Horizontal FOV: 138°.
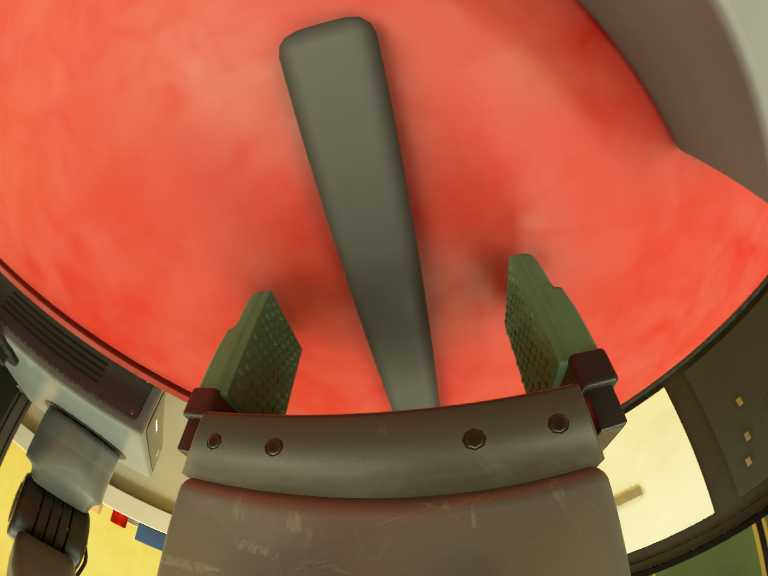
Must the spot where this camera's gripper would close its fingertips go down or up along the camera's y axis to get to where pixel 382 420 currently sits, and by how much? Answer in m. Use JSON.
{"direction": "down", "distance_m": 0.020}

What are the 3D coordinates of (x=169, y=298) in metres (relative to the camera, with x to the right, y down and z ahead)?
(-0.118, 0.006, 0.148)

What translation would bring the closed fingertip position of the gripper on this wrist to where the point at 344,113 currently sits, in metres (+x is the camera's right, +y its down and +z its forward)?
(-0.015, -0.058, -0.050)

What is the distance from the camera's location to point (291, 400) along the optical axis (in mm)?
203

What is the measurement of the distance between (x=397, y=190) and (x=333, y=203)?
0.021 metres

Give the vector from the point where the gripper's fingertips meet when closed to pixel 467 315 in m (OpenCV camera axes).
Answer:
(0.036, 0.004, 0.017)

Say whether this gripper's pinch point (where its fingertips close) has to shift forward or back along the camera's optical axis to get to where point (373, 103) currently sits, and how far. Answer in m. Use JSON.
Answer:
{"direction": "back", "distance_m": 0.051}

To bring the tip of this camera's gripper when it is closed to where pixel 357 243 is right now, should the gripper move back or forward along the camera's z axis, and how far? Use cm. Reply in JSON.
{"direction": "back", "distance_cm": 2.3}

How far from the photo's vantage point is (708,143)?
0.060 meters

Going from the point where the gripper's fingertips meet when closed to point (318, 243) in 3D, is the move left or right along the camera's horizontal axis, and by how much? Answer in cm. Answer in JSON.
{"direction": "left", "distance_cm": 3.0}

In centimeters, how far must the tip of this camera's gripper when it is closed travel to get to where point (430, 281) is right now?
2.1

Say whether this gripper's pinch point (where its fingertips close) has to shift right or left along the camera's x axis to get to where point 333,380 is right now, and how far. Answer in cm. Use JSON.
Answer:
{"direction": "left", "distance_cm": 3.4}

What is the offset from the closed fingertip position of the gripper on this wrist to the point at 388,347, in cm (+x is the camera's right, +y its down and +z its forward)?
(-0.2, 1.8, 1.0)

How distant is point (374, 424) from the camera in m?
0.063

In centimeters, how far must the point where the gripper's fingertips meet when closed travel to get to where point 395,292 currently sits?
1.2

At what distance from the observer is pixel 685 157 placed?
0.088 metres

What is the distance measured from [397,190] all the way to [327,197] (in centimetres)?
2.3

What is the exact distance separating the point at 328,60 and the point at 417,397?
0.522 ft

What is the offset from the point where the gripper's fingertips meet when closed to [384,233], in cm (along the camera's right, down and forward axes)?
(-0.4, -2.7, -2.6)

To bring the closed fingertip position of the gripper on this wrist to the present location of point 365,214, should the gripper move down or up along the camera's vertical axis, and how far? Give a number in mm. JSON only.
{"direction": "up", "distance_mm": 32}
